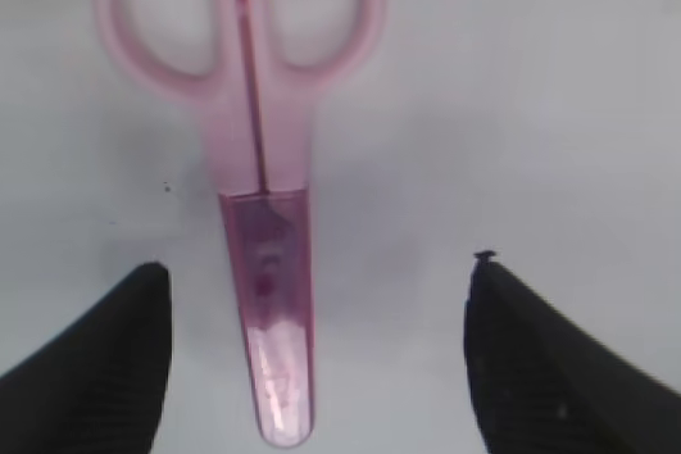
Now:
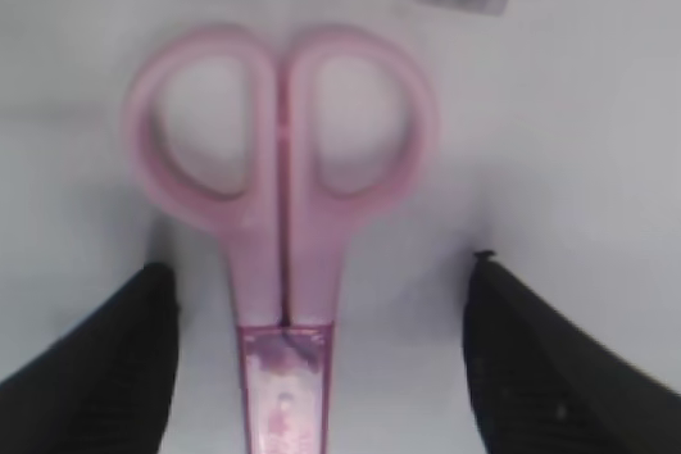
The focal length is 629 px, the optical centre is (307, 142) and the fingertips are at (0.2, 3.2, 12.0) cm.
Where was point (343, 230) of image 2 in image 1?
[307, 102]
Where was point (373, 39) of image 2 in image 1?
out of view
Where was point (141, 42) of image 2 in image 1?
out of view
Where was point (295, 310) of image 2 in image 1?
[271, 177]
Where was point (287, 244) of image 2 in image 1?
[258, 117]
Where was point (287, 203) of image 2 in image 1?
[254, 78]
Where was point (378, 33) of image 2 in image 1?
out of view
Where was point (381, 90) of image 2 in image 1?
out of view
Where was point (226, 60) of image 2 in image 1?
out of view
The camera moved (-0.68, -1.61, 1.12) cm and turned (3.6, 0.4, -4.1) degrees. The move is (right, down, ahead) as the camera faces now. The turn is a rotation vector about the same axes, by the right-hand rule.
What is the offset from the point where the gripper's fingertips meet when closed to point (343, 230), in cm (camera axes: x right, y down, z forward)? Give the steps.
Match in image 1: (307, 102)
Lens distortion: small
Without the rotation = (307, 102) rotated by (-3.6, -0.4, 4.1) degrees = (304, 141)
Disparity in y = 141 - 230 = -89 px
Pixels from centre = 141 - 142 = -1 px
Depth = (focal length * move down - pixels from centre * move ahead) / disparity = (629 * (-1.61) - (-1) * 1.12) / (-89) = (-1012.69 - (-1.12)) / (-89) = -1011.57 / (-89) = 11.4 cm
Right of the camera = (x - centre x) * depth / focal length = (343 - 307) * 11.4 / 629 = 0.7 cm
Down from the camera = (y - centre y) * depth / focal length = (230 - 142) * 11.4 / 629 = 1.6 cm
From the fingertips = (right, down, depth) - fingertips = (0.7, 1.6, 11.4) - (0.2, 3.2, 12.0) = (0.5, -1.6, -0.6) cm
Between the fingers? maybe
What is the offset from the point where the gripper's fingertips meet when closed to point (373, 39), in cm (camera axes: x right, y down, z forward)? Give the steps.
Match in image 1: out of view, so can't triangulate
Depth by eye ≈ 10.1 cm
Right of the camera = (x - centre x) * depth / focal length = (373 - 307) * 10.1 / 629 = 1.1 cm
Down from the camera = (y - centre y) * depth / focal length = (39 - 142) * 10.1 / 629 = -1.7 cm
From the fingertips = (right, down, depth) - fingertips = (1.1, -1.7, 10.1) - (0.2, 3.2, 12.0) = (0.9, -4.9, -1.9) cm
Between the fingers? no
